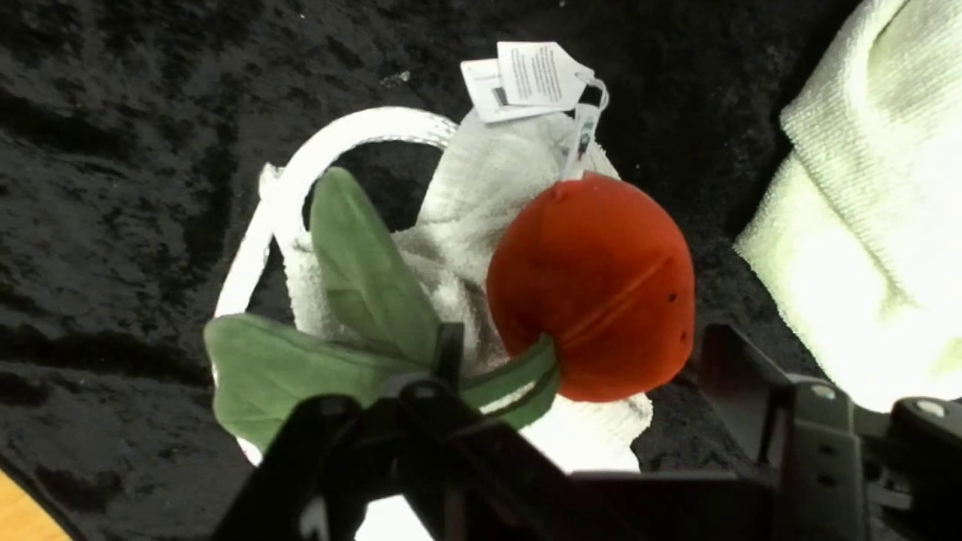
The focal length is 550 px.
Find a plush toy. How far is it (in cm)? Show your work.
Position in the image: (600, 300)
Edge pixels: (512, 222), (686, 360)
Apparent size = sqrt((686 - 512)^2 + (360 - 222)^2) = 222 px
Real size ≈ 7.9 cm
Depth = focal length * real size / apparent size = 550 * 7.9 / 222 = 19.6 cm
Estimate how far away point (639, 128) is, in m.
0.244
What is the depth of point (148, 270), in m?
0.276
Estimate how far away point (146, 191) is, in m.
0.262
